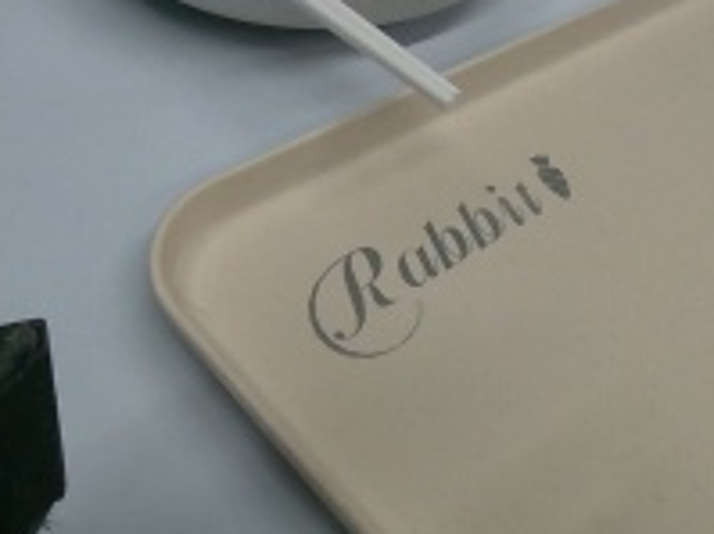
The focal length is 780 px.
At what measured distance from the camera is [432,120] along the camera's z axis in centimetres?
26.2

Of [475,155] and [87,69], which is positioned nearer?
[475,155]

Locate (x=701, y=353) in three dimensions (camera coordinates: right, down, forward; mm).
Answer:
(92, 23, 205)

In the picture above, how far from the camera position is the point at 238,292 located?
210 mm

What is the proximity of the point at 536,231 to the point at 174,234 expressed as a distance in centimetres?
10.5

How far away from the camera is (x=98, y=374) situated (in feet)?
0.62

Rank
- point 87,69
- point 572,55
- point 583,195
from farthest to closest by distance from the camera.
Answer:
point 572,55
point 87,69
point 583,195

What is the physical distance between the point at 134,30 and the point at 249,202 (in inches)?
4.23

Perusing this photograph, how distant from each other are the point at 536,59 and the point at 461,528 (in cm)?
18.3

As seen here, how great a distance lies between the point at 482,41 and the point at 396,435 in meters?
0.18

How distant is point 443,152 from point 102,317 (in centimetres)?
11.9

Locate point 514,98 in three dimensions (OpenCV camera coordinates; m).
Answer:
(0.056, -0.060, 0.278)

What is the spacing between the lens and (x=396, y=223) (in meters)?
0.23

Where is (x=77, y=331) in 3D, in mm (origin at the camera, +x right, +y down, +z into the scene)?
(-71, 17, 199)

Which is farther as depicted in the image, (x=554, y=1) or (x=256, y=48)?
(x=554, y=1)

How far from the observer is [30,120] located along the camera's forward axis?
255 mm

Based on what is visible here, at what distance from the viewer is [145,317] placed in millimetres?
204

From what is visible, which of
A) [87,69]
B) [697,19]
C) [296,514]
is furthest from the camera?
[697,19]

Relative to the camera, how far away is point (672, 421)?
18.9 cm

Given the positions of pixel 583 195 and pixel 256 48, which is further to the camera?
pixel 256 48

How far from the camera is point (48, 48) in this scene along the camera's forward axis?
28.2cm

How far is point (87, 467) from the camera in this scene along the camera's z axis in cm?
17.4

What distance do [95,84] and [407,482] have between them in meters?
0.18
